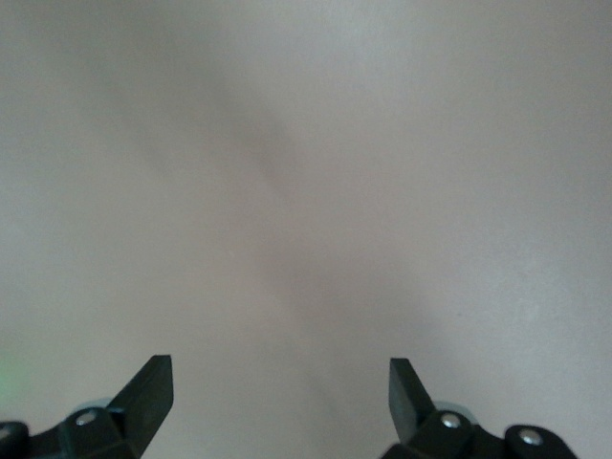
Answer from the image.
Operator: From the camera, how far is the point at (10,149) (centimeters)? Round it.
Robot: 36 centimeters
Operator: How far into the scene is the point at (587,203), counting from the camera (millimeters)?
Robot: 297 millimeters
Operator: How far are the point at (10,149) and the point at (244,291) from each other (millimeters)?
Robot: 270 millimeters
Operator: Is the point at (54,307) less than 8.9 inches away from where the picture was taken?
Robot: no
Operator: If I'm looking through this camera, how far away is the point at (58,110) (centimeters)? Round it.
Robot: 34 centimeters
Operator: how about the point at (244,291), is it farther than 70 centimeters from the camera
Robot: no
